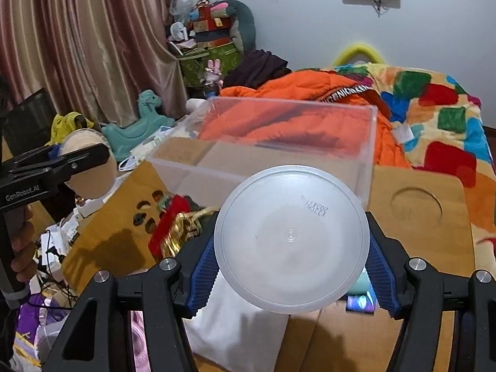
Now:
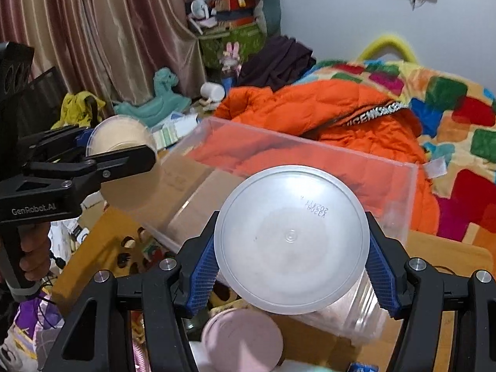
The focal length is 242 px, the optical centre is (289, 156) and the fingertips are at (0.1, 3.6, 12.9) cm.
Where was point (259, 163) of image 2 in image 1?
[254, 137]
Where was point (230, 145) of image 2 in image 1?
[228, 125]
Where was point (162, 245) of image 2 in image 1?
[178, 196]
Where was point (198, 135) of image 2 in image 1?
[197, 118]
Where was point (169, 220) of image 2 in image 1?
[181, 182]
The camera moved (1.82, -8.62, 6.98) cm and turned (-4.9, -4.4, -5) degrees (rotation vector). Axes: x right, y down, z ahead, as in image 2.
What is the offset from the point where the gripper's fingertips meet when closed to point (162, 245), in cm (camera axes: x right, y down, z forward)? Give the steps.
In image 1: (178, 196)
Lens distortion: too large to triangulate
Estimated depth ~ 23.5 cm
Right of the camera ~ -14.5 cm
Down from the camera ~ 10.1 cm
From the fingertips = (right, down, depth) - fingertips = (-14.5, 10.1, 23.5) - (0.1, 3.6, 12.9) = (-14.6, 6.5, 10.6) cm
Would the fingertips close on that exact spot? no
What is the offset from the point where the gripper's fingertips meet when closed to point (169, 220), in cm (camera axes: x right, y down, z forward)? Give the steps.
In image 1: (181, 182)
Lens distortion: too large to triangulate
Estimated depth ~ 27.6 cm
Right of the camera ~ -15.4 cm
Down from the camera ~ 8.2 cm
From the fingertips = (right, down, depth) - fingertips = (-15.4, 8.2, 27.6) - (0.1, 3.6, 12.9) = (-15.5, 4.6, 14.7) cm
Would the fingertips close on that exact spot? no
